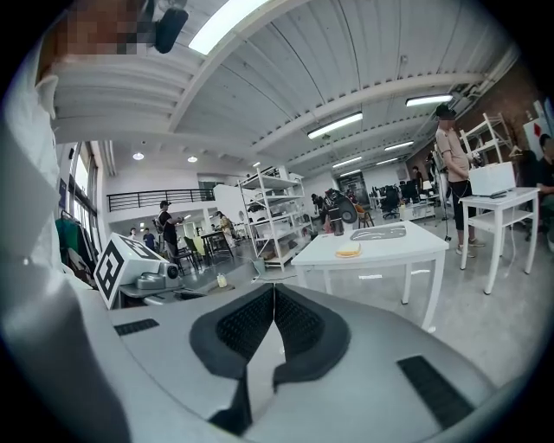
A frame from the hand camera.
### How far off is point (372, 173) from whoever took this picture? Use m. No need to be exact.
5.12

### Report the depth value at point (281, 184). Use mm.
3660

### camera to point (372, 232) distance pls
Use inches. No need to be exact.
33

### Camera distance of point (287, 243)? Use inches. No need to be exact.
119

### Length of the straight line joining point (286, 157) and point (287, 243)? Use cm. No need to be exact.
307

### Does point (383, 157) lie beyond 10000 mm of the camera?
No.

